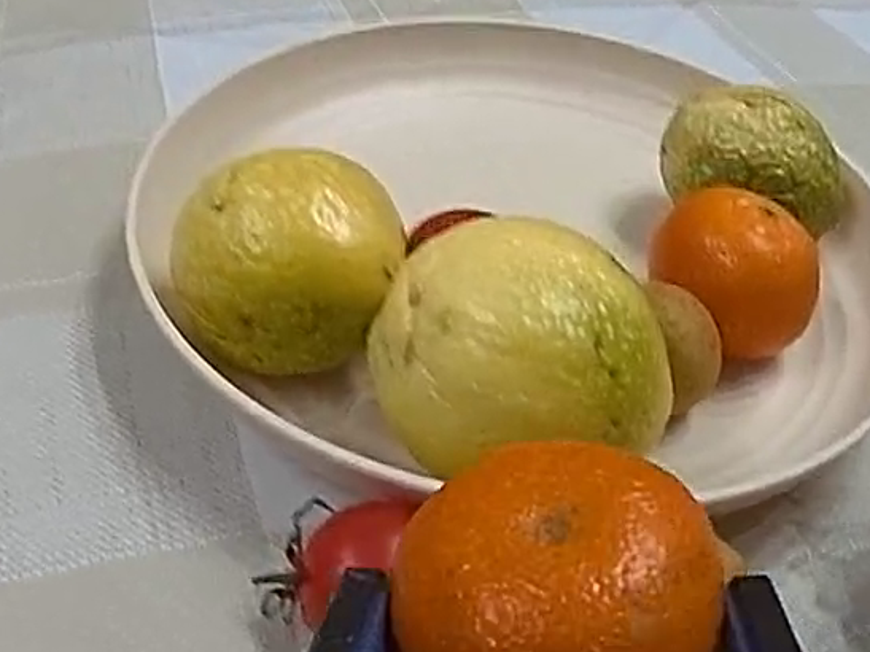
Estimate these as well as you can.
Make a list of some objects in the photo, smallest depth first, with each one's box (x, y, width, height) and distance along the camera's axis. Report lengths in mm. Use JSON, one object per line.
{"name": "yellow green fruit", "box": [367, 216, 304, 263], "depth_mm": 160}
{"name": "yellow green fruit", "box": [169, 148, 235, 229], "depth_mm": 178}
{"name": "yellow green fruit", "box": [660, 86, 186, 151], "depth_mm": 242}

